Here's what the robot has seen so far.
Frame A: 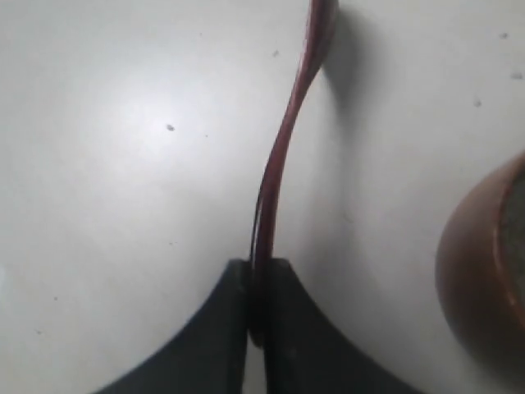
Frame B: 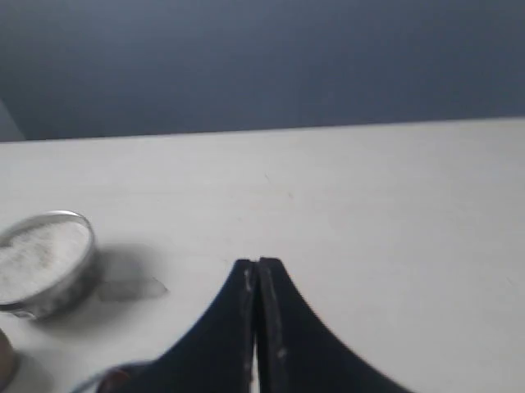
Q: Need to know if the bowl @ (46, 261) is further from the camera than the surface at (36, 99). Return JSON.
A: {"estimate": false}
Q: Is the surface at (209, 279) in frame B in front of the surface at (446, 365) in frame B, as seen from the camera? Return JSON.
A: {"estimate": false}
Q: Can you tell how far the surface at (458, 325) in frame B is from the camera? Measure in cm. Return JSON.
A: {"estimate_cm": 39.7}
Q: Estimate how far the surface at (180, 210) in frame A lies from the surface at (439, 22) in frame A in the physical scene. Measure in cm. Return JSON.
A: {"estimate_cm": 15.5}
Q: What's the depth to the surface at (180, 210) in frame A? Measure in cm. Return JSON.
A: {"estimate_cm": 19.8}
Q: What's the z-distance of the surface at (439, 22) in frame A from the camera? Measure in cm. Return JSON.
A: {"estimate_cm": 19.7}
